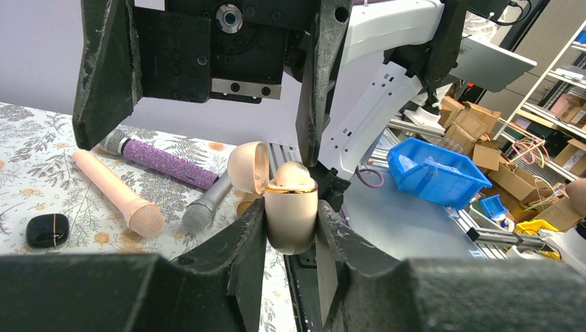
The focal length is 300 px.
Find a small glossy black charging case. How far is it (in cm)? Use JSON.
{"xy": [48, 230], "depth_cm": 39.1}
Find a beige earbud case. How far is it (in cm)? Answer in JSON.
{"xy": [290, 215], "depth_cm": 11.6}
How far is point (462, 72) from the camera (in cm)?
99.2
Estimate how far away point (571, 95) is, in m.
3.411
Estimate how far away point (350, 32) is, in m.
0.312
